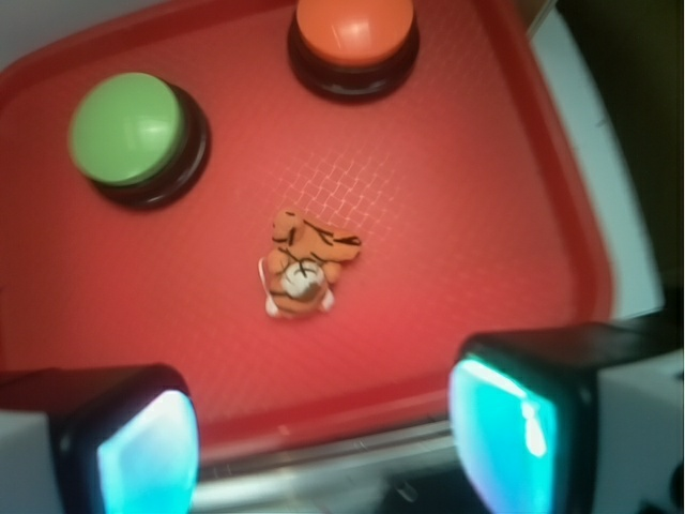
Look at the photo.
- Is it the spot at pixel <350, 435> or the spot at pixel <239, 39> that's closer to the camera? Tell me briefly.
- Looks like the spot at pixel <350, 435>.
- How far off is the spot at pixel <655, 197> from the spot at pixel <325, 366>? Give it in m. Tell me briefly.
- ~0.24 metres
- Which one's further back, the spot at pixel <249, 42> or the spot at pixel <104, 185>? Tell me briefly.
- The spot at pixel <249, 42>, it's more distant.
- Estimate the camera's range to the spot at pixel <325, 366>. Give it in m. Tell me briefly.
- I'd say 0.21 metres.
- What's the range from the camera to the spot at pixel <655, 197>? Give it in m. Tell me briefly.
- It's about 0.21 metres away.
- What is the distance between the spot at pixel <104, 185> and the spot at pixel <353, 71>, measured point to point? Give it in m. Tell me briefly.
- I get 0.17 metres.
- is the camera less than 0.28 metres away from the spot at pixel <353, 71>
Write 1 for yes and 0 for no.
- 1
